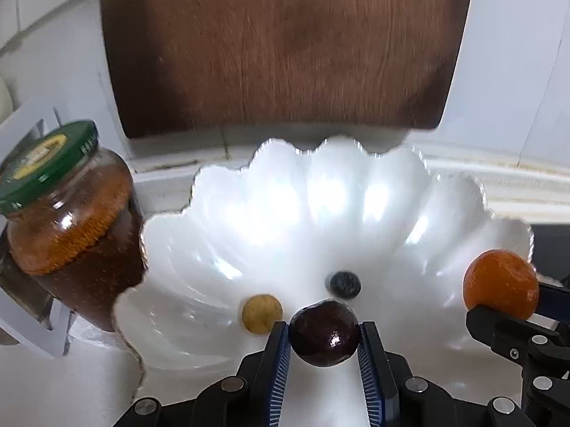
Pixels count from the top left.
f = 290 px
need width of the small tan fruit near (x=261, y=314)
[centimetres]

2.8cm

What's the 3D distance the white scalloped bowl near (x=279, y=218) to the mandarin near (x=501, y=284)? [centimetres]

17.7cm

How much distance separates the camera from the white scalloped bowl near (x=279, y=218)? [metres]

0.243m

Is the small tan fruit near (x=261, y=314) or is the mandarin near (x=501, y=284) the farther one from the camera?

the small tan fruit

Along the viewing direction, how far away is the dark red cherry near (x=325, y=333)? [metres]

0.110m

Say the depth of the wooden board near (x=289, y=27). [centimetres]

15.2cm

